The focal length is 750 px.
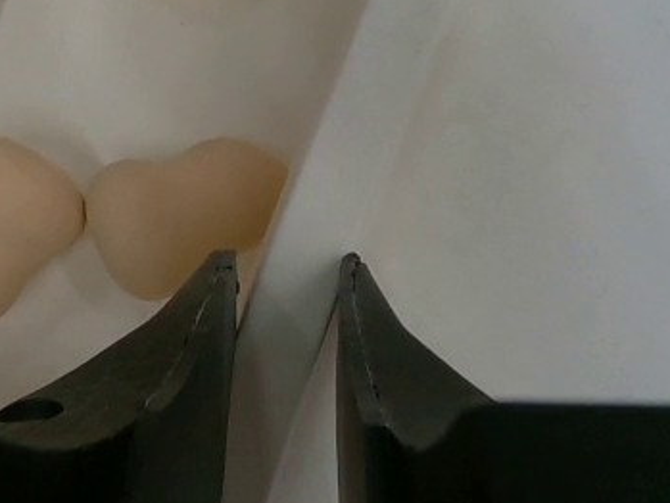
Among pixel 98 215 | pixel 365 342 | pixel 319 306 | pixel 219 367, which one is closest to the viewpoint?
pixel 365 342

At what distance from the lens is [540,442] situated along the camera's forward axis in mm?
34

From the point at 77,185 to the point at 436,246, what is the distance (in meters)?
0.107

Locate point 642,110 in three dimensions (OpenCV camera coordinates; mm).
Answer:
(89, -41, 217)

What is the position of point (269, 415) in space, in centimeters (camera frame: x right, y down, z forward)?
(-1.2, 3.1, 14.5)

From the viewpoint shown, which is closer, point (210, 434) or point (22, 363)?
point (210, 434)

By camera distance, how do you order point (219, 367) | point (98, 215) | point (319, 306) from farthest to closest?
point (98, 215), point (319, 306), point (219, 367)

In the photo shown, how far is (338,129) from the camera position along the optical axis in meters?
0.153

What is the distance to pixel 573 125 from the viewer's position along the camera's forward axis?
0.707ft

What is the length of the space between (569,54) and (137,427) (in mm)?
183

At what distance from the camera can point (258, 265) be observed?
5.88 inches

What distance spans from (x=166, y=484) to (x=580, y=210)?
0.533 feet

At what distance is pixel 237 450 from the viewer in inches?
5.69

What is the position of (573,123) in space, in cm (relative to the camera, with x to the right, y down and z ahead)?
(6.9, -3.7, 21.6)

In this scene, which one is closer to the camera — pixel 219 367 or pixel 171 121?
pixel 219 367

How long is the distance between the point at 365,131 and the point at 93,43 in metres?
0.114

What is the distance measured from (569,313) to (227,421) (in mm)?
115

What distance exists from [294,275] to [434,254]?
0.235 feet

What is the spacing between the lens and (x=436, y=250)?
0.211 metres

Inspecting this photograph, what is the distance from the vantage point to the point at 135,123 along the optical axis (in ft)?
0.735

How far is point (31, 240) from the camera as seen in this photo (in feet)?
0.691

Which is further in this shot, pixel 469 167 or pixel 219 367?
pixel 469 167

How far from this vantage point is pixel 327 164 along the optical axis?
15.2 cm
